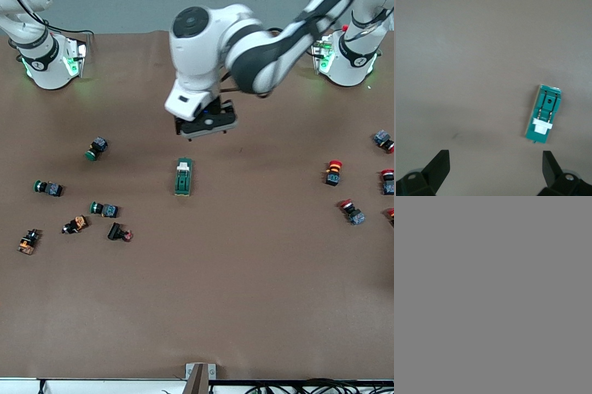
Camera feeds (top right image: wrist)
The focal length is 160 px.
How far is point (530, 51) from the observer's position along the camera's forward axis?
1.151ft

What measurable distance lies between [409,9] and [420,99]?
214 millimetres

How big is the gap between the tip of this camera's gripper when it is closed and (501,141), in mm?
209

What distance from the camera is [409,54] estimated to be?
15.53 inches

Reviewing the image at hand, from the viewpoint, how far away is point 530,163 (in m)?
0.361

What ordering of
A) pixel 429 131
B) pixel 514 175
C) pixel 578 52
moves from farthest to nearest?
pixel 429 131 > pixel 514 175 > pixel 578 52

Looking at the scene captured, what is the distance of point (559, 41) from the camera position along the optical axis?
340 mm

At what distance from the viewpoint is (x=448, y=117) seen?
0.386m

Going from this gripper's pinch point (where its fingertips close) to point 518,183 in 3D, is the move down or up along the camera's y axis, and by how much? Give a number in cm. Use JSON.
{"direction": "down", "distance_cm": 13.8}

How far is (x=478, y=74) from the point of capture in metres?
0.371

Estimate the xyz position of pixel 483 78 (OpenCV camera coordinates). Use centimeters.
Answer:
(-2.3, -4.6, 36.9)

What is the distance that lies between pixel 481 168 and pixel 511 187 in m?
0.085

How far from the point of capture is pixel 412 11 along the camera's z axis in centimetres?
38.8

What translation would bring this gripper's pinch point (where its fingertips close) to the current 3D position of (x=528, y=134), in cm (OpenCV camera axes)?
(7.0, 1.2, 16.5)

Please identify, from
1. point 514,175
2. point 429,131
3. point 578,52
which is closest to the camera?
point 578,52

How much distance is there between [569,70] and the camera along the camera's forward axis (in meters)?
0.340

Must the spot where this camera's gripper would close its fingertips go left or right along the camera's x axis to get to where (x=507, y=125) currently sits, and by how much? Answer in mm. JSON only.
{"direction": "right", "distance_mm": 29}

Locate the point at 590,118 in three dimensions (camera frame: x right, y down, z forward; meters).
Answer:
(0.215, 0.045, 0.337)

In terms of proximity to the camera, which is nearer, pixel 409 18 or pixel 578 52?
pixel 578 52

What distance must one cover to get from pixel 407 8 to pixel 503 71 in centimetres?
27.4

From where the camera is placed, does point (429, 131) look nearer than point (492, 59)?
No

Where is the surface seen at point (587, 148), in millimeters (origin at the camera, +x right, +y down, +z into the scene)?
(212, 115, 340)

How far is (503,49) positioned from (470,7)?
0.124 metres

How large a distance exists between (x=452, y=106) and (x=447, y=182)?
0.190 meters

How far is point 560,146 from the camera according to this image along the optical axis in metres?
0.349

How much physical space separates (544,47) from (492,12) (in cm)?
14.2
